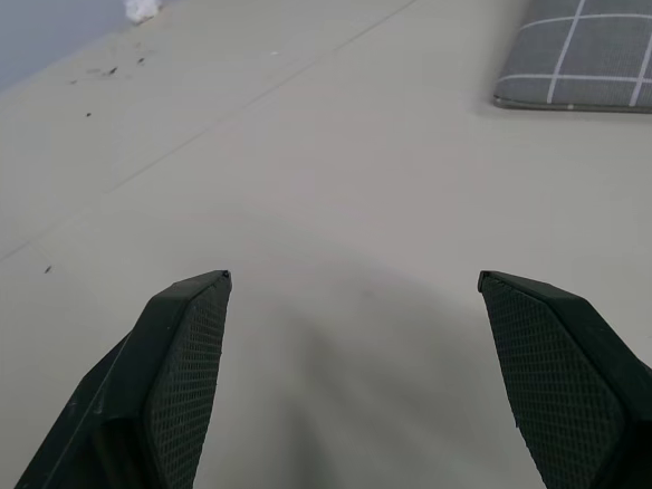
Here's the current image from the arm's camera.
1. Could you estimate how far pixel (642,63) is from the camera? Round it.
20 centimetres.
2. What distance separates pixel (565,458) from pixel (155,339)? Round it.
7 centimetres.
3. Give me the direct distance from pixel (631,22) to pixel (486,94). Round it.
7 centimetres.
4. Checking: how far is pixel (392,293) from my camera right now? Round it.
15 centimetres.
5. From where this photo was taken, how far away is pixel (155,339)? Round it.
7 centimetres.
6. How much more depth does pixel (631,22) have than pixel (565,458)? Round it.
15 centimetres.
